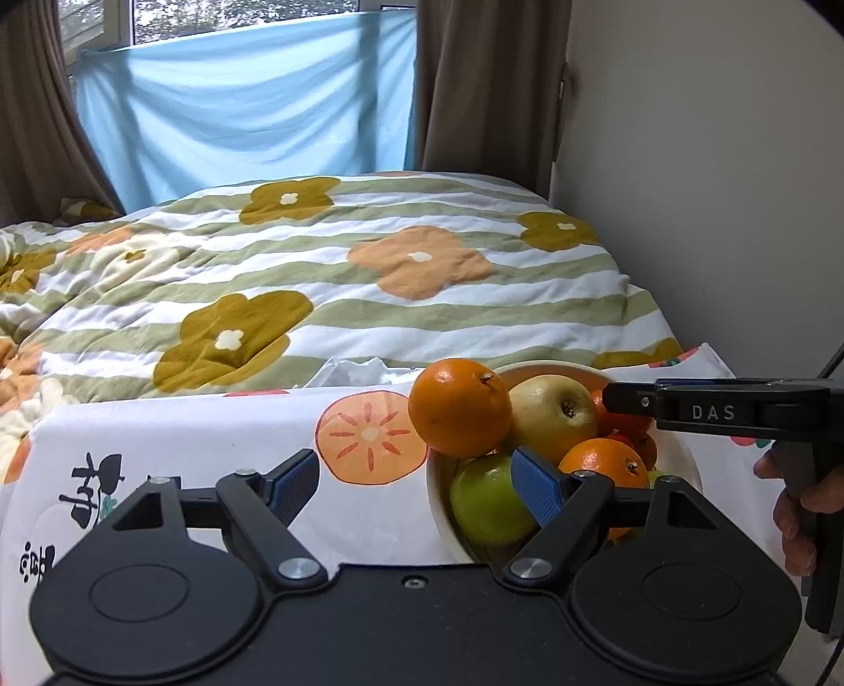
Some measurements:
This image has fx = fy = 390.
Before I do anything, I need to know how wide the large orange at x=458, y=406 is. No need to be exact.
60 millimeters

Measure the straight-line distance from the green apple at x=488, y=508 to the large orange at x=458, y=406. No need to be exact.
58 millimeters

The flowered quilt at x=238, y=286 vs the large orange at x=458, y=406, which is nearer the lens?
The large orange

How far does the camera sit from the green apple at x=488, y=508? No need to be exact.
199 millimeters

